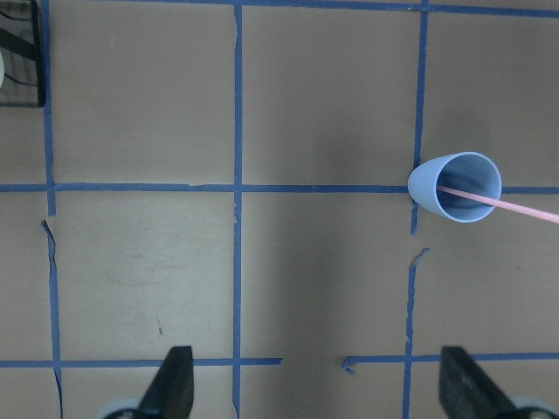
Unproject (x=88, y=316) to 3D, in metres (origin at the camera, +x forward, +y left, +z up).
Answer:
(0.538, 0.257, -0.140)

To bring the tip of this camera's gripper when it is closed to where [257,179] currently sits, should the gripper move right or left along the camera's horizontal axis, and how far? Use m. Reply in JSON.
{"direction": "left", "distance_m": 0.045}

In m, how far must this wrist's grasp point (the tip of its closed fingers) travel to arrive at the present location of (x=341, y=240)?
0.395

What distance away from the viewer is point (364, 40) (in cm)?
52.7

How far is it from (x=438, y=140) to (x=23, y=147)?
21.28 inches

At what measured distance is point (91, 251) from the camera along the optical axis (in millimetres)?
531

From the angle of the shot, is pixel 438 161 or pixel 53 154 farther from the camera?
pixel 53 154

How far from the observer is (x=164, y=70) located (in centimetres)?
51.6

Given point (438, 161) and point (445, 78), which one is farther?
point (445, 78)

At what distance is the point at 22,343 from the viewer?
1.760 feet

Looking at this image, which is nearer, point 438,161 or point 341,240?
point 438,161

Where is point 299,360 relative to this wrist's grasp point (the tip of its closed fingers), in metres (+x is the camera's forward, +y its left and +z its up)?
(0.400, -0.012, -0.149)

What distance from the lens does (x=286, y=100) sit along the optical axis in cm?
52.8

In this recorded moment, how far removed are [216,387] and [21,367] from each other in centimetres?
26.1

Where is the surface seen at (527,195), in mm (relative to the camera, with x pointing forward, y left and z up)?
(559, -340, 21)

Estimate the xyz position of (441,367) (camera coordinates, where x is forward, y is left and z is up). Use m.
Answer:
(0.145, -0.057, -0.056)

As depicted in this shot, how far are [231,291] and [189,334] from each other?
8.1 cm

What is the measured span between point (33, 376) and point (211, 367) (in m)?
0.238

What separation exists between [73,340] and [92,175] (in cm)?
22.1

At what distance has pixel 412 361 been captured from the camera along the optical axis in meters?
0.570

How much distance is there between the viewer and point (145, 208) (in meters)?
0.530

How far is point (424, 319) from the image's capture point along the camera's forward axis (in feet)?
1.855

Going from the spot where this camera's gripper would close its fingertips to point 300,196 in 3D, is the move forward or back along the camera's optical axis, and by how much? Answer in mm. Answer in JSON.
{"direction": "forward", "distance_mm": 380}

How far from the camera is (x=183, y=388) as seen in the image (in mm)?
132

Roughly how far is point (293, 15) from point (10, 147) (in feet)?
1.307
